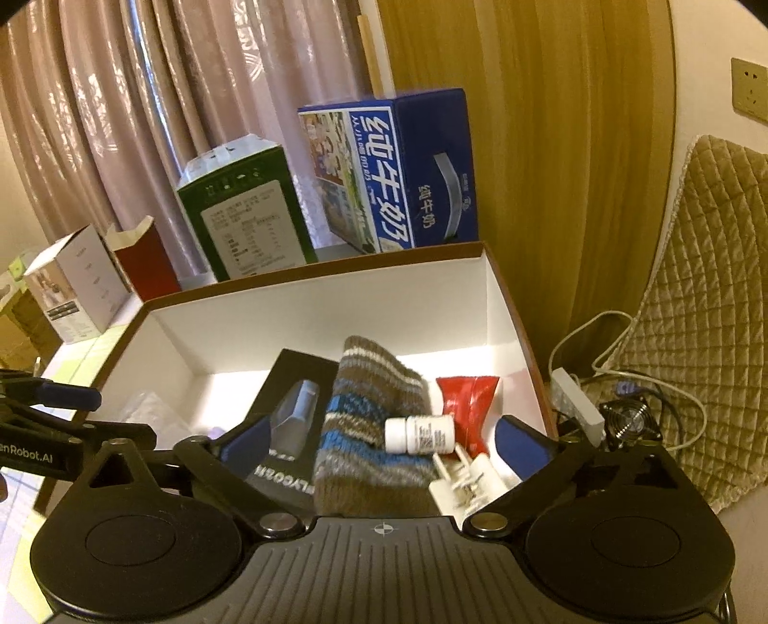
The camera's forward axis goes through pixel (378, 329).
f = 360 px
Question: Provide the 3D position vector of the small white bottle in the camera's frame, axes x right, y down, z forward, in m.
Answer: [0.026, 0.069, 0.235]

Question: Identify the striped knit sock and give its position relative to the camera as x, y, z in m, using the axes x right, y down, z forward.
Answer: [-0.011, 0.061, 0.239]

Question: position of the red tube wrt camera, x right, y down, z forward, units m?
Answer: [0.065, 0.053, 0.262]

